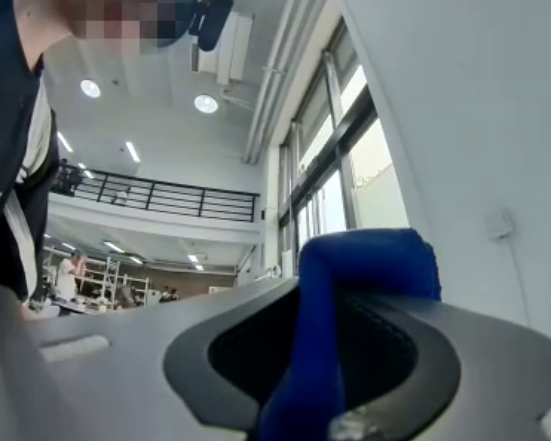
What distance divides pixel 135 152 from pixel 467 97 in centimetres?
631.9

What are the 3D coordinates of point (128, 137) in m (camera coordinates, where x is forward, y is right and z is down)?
(5.100, -3.786, -1.897)

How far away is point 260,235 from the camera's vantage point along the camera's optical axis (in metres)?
5.110

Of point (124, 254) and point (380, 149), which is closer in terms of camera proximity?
point (380, 149)

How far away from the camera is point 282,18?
2440 mm

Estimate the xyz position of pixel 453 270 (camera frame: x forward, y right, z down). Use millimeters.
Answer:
(640, 598, 205)

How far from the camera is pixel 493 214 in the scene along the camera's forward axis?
1.610 feet

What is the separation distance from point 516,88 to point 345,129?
160.4cm

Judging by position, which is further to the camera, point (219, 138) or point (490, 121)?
point (219, 138)

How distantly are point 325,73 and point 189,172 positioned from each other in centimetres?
411.1

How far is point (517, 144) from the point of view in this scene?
0.388 meters

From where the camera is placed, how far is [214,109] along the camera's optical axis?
4.521m

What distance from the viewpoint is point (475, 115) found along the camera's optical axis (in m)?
0.508

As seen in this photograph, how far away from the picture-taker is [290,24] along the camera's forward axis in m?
2.514

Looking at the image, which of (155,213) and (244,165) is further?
(244,165)

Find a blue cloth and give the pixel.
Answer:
(315,334)

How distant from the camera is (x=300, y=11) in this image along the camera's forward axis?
2.277 m

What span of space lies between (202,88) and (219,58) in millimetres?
1086
